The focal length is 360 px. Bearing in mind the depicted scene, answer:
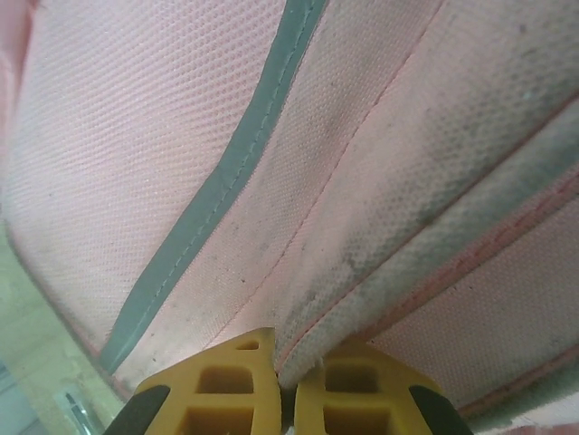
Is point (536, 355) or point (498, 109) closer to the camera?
point (498, 109)

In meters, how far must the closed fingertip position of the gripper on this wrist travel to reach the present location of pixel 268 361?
0.022

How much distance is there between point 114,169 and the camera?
0.133m

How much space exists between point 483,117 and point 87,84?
13.1cm

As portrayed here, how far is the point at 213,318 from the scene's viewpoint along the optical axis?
0.124m

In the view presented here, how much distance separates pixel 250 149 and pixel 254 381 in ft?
0.230

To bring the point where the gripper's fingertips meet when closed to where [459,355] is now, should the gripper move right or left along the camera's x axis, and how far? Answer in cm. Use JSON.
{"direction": "right", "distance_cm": 4.2}

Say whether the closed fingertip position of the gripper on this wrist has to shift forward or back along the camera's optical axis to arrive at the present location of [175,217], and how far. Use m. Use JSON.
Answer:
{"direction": "forward", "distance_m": 0.034}

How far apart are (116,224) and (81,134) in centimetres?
3.7

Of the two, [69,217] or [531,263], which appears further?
[69,217]

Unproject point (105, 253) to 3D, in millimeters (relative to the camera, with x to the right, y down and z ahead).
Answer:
(-74, 15, 143)

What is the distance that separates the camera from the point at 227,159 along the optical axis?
0.116m

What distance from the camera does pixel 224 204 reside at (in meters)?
0.120

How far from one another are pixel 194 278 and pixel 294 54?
0.081 metres

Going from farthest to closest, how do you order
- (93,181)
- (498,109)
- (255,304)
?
(93,181)
(255,304)
(498,109)

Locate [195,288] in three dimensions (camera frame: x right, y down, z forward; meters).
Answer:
(-0.033, 0.026, 0.127)

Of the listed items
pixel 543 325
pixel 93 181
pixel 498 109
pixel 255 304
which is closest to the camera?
pixel 498 109

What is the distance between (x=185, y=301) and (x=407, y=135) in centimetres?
9.7

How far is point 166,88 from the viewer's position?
11.8cm

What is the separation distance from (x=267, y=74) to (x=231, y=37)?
1.6 cm

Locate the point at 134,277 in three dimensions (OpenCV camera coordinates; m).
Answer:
(-0.060, 0.024, 0.139)

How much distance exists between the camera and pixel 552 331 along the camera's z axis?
8.2cm

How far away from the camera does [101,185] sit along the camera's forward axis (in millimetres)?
137

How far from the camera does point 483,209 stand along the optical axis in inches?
2.46

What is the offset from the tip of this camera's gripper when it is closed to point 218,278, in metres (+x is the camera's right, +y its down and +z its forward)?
(-0.024, -0.012, 0.029)

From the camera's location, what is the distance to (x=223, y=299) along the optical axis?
0.122 metres

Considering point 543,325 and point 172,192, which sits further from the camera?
point 172,192
